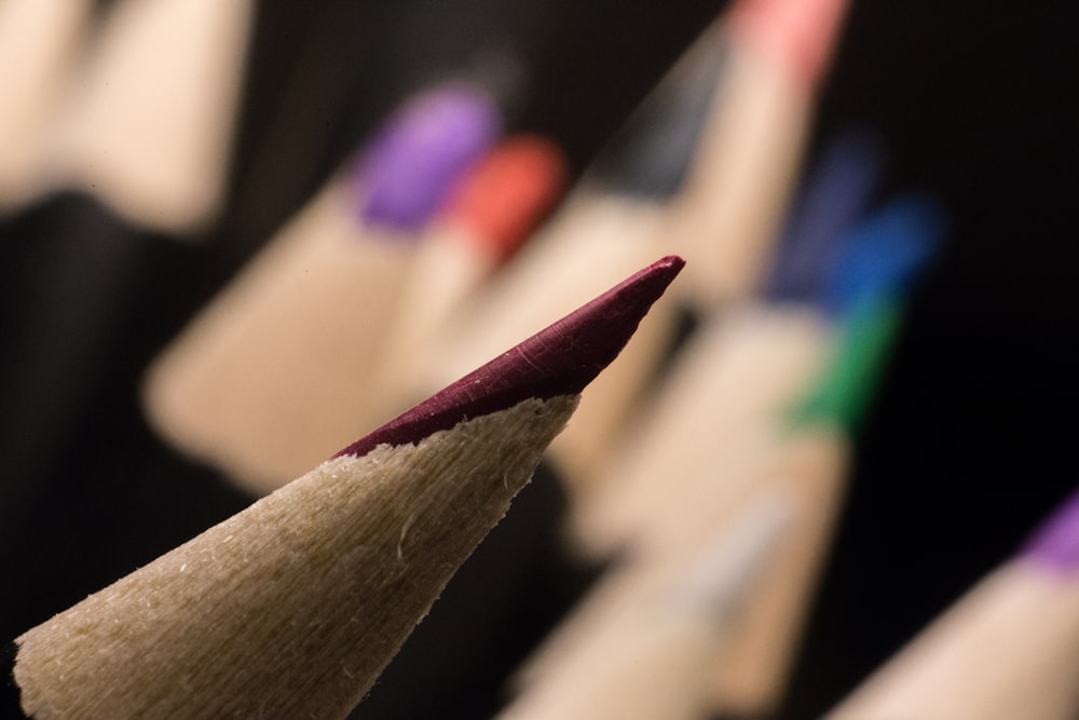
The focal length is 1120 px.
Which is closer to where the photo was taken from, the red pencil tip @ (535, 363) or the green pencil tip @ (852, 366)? The red pencil tip.
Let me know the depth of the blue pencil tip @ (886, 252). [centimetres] 5.2 centimetres.
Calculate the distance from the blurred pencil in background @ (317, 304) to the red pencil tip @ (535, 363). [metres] 0.026 metres.
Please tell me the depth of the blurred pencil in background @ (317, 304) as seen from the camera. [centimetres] 5.1 centimetres.
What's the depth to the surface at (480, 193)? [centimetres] 5.3 centimetres.
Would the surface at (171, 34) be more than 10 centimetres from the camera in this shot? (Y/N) N.
